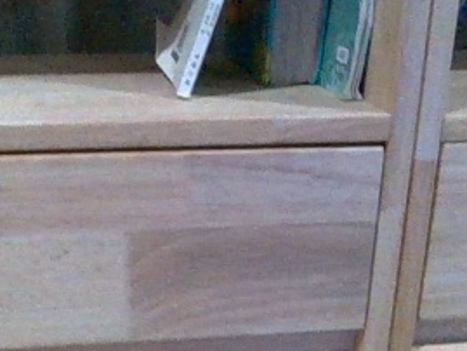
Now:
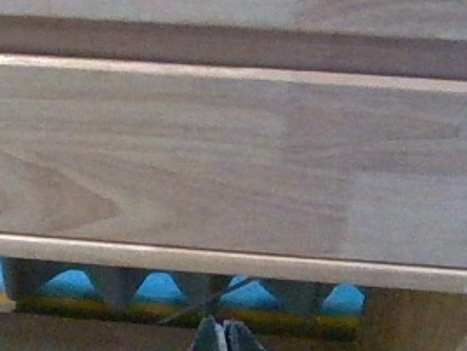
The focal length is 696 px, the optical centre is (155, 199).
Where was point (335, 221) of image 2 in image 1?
out of view
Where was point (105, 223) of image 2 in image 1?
out of view
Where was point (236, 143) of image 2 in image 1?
out of view
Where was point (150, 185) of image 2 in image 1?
out of view
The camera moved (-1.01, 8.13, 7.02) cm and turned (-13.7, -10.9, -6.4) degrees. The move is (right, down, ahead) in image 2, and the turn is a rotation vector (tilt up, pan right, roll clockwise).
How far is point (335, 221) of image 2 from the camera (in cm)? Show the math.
Match in image 1: out of view, so can't triangulate
Estimated depth ≈ 46.0 cm
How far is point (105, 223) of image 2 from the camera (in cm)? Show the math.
Match in image 1: out of view, so can't triangulate
Estimated depth ≈ 47.8 cm
